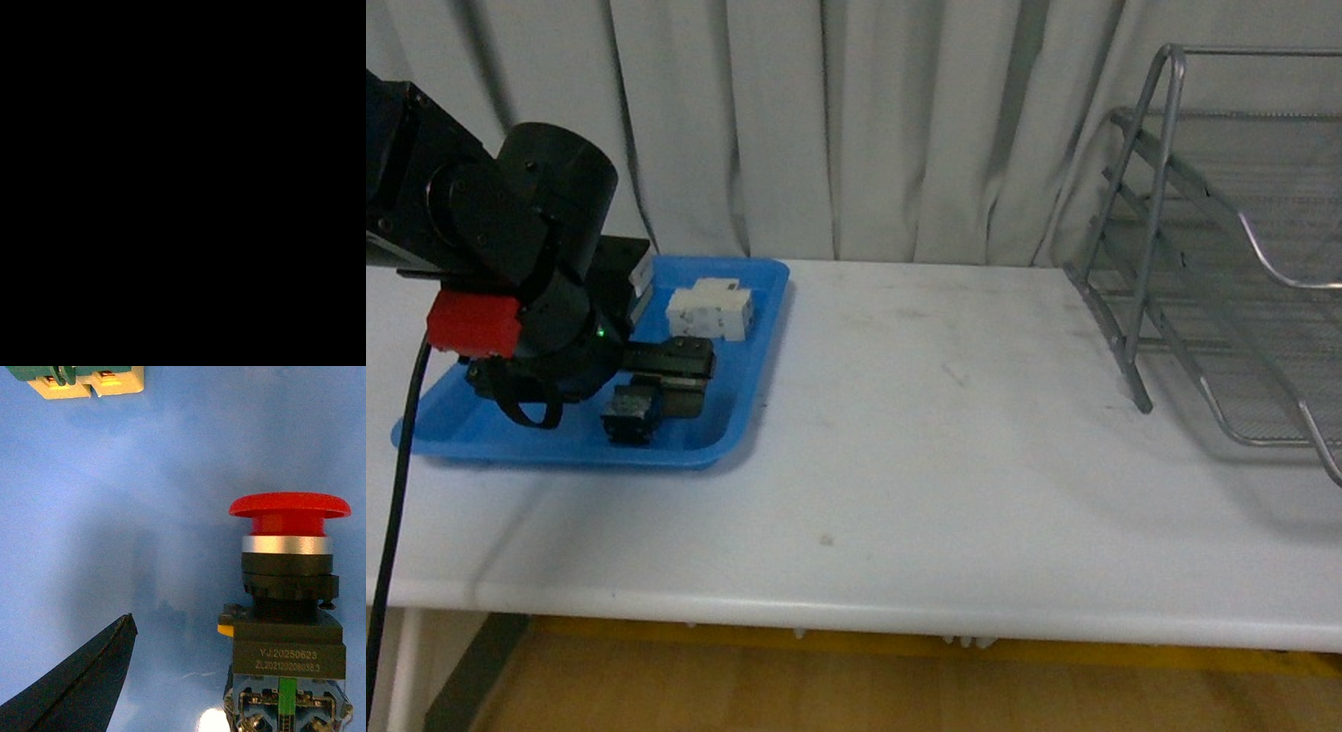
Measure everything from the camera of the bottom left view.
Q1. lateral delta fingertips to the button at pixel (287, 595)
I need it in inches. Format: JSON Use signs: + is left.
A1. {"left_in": -0.3}

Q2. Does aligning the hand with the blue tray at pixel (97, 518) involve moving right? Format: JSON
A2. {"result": false}

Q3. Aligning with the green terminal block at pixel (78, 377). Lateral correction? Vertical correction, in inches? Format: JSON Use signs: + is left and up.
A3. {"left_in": 2.6, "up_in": 2.8}

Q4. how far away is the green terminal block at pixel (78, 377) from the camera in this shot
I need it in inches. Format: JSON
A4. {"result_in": 4.5}

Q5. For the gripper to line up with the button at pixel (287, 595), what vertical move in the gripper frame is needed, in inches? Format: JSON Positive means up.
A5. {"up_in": 0.6}

